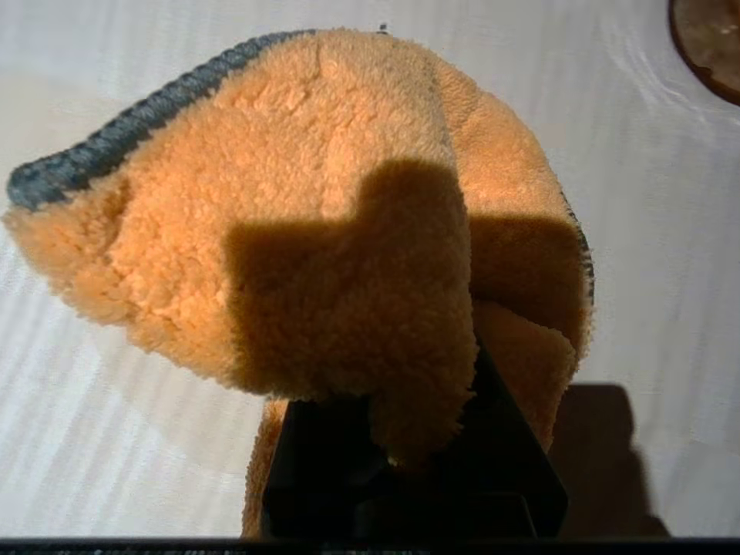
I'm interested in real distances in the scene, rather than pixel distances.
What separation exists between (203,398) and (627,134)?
6.41 inches

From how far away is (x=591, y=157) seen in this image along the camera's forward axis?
0.530ft

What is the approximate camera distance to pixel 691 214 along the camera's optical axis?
6.33 inches

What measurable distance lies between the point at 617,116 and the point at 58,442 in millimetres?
217

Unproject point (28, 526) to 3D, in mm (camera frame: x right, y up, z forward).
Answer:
(-121, -88, 167)

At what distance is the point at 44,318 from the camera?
6.56 inches

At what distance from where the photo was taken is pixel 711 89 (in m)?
0.160

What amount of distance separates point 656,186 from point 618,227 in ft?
0.057

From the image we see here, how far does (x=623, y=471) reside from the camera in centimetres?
16.3

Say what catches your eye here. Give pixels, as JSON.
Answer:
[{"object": "cloth", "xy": [312, 230]}]

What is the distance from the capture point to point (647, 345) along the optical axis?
6.36 inches

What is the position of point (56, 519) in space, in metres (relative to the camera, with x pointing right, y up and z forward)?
(-0.110, -0.085, 0.167)

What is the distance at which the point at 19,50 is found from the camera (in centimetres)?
16.7

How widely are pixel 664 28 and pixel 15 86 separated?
217 millimetres

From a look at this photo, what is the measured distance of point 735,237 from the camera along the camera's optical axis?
16.0 centimetres
